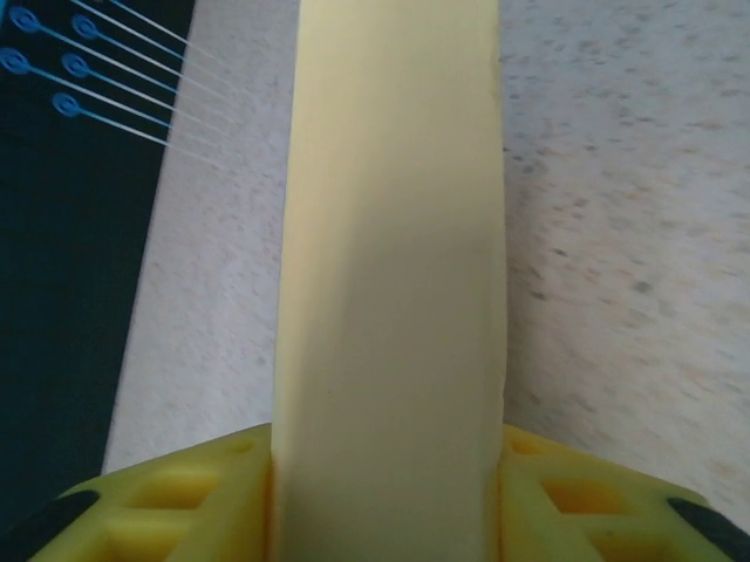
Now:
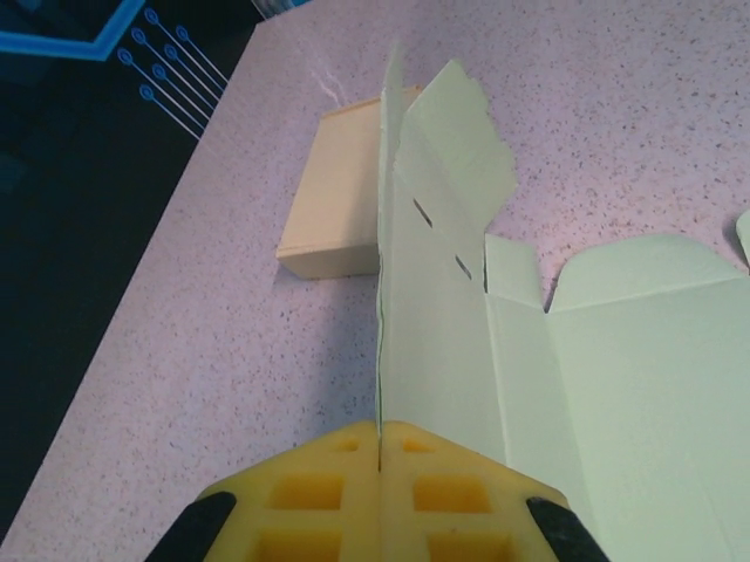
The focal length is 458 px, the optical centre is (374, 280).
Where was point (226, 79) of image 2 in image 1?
[183, 37]
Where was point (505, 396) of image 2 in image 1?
out of view
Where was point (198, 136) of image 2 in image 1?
[163, 139]
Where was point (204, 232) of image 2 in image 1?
[182, 307]
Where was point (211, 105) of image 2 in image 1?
[170, 87]
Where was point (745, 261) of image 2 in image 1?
out of view
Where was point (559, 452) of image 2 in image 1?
out of view
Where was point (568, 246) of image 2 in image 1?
out of view
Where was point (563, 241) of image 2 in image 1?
out of view
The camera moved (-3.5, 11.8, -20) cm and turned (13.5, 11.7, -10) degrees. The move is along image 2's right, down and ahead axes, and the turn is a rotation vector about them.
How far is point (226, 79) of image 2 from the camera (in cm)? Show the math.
In image 1: (183, 37)
Lens distortion: small
Without the rotation = (183, 37) rotated by (-13.5, -11.7, 10) degrees = (127, 109)
Shift in x = 127 - 226 = -99 px
Pixels from centre = 127 - 374 = -247 px
Depth = (focal length * move right - pixels from centre * move ahead) / shift = (458 * (-3.5) - (-247) * (-20)) / (-99) = (-1603 - 4940) / (-99) = -6543 / (-99) = 66.1 cm
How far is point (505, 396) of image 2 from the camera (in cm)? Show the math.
In image 1: out of view, so can't triangulate
Depth ≈ 21.8 cm
